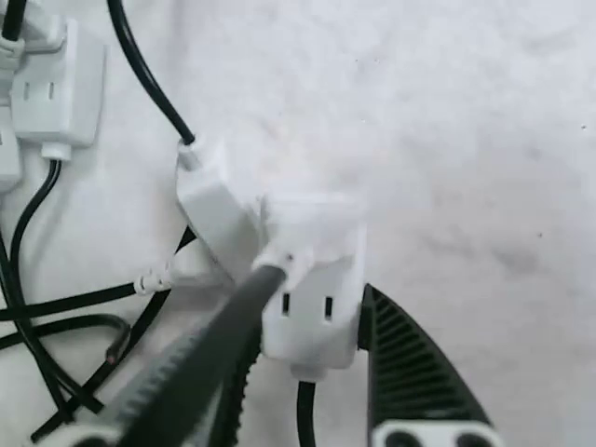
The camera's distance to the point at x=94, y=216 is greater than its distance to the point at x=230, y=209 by 5.6 centimeters.
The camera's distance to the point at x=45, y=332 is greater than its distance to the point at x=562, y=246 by 2.9 centimeters.
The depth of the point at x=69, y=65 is 17.2 centimeters.
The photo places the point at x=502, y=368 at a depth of 15.5 centimeters.
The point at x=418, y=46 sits 16.7 centimeters from the camera.
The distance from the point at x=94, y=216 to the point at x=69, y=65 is 6.3 centimeters.
